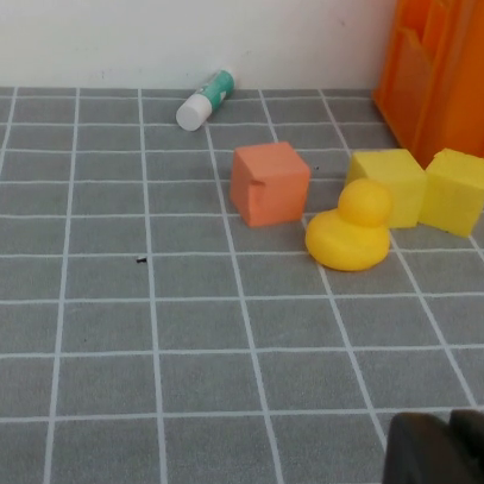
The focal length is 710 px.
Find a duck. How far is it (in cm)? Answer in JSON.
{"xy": [347, 238], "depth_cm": 39.8}
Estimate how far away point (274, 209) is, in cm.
43.4
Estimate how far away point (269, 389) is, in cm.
34.0
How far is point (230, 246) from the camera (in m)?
0.426
